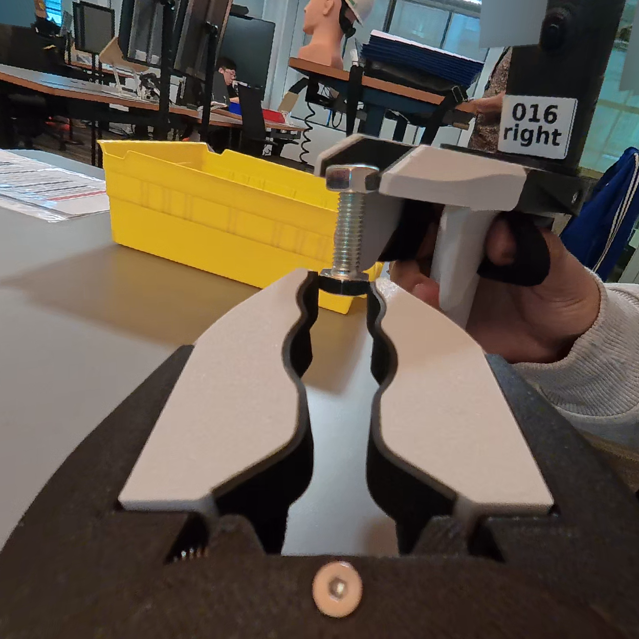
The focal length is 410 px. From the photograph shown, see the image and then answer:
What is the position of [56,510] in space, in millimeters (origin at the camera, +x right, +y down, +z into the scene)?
(-40, 29, 66)

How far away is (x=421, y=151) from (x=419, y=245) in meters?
0.078

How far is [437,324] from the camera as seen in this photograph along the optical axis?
101 mm

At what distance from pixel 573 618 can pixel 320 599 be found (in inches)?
1.16

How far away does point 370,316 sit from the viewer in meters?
0.119

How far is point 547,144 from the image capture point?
20.9 centimetres

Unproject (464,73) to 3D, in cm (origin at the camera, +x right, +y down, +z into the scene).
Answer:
(55.0, -92.6, 148.0)

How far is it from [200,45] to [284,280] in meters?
1.518

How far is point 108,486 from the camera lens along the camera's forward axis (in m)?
0.069

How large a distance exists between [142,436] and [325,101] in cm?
204.1

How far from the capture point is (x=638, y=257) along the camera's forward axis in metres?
3.371

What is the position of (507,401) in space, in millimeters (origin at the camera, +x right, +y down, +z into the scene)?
(38, 16, 80)

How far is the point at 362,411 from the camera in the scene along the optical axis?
0.293 m

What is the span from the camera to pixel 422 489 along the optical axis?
6.6cm

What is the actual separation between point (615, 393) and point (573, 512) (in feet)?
0.767

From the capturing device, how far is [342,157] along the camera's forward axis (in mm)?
139

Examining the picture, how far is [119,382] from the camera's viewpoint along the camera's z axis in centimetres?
26.7
